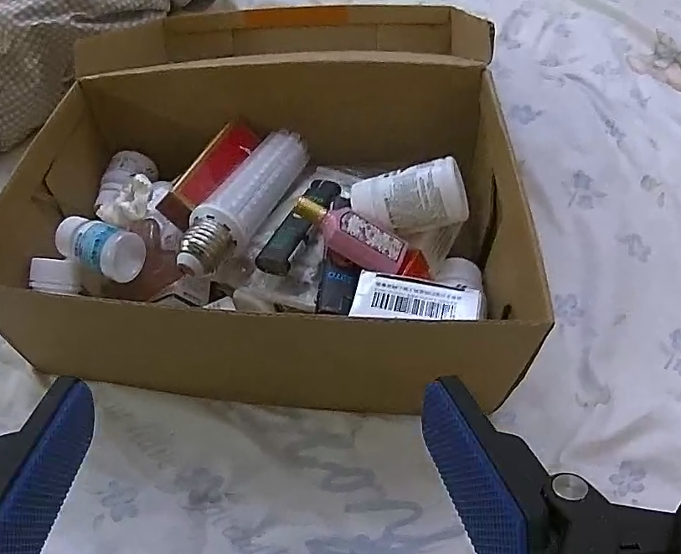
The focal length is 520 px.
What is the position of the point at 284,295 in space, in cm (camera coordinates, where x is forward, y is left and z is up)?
(26.4, 2.9, -0.9)

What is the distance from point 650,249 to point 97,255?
0.353m

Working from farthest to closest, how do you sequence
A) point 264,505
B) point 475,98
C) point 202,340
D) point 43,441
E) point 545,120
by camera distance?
1. point 545,120
2. point 475,98
3. point 264,505
4. point 202,340
5. point 43,441

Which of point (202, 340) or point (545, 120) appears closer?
point (202, 340)

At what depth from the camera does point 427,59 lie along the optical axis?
0.303 metres

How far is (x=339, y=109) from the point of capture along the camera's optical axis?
0.325 metres

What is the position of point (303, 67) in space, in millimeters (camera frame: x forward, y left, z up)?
(302, 20, 130)

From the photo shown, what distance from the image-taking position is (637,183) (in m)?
0.341

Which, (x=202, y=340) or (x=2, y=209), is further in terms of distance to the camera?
(x=2, y=209)

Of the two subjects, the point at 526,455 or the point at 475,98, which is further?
the point at 475,98

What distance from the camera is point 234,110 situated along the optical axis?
329 millimetres

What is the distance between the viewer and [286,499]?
24.2cm

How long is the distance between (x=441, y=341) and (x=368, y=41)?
34.7 cm

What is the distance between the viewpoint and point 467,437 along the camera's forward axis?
98 millimetres

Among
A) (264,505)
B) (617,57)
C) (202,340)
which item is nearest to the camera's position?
(202,340)

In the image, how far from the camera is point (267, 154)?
11.91 inches

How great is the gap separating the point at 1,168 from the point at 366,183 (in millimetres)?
367

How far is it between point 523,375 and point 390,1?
45.1cm

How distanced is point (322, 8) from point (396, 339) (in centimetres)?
36.7

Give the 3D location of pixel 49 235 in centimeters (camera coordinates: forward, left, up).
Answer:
(29.1, 18.4, 2.5)

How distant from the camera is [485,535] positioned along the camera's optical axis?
86 millimetres

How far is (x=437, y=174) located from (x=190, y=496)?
8.16 inches

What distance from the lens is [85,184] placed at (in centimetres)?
33.1
